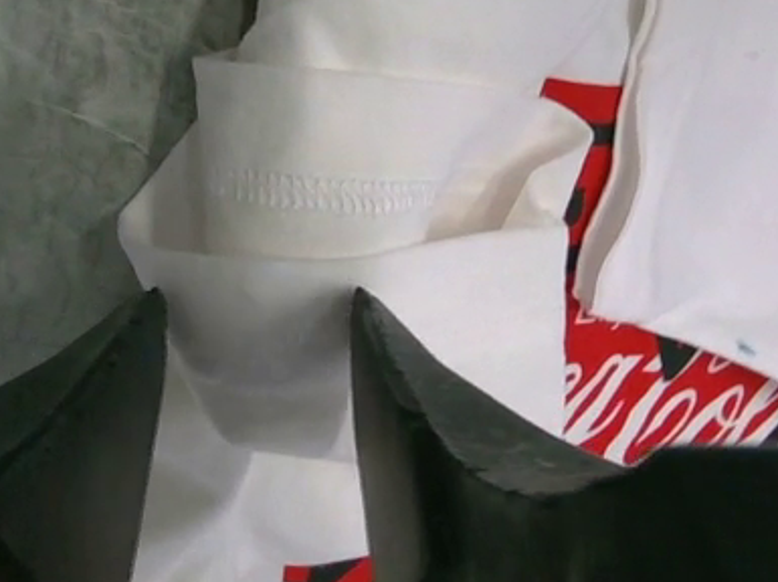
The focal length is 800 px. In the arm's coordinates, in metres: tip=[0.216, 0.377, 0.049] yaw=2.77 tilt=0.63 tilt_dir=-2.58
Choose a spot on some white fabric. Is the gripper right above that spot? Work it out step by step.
White fabric: at (754, 227)
Going straight down, the gripper lands at: (254, 310)
Error right in the image ≈ 0.180 m
Error up in the image ≈ -0.026 m (as if seen from straight overhead; perspective puts the point's pixel above the landing spot)
Image right, in the arm's axes = (cos(yaw), sin(yaw)) = (cos(2.77), sin(2.77)) = (-0.932, 0.363)
Image up, in the arm's axes = (-sin(yaw), cos(yaw)) = (-0.363, -0.932)
Move = error right × image right + error up × image up = 0.180 × (-0.932, 0.363) + (-0.026) × (-0.363, -0.932) = (-0.158, 0.090) m
New position = tip + move = (0.216, 0.377) + (-0.158, 0.090) = (0.058, 0.467) m
Distance to move = √((-0.158)² + 0.090²) = 0.182 m
Lined up (within 0.02 m)? 0.182 ≥ 0.02, so no
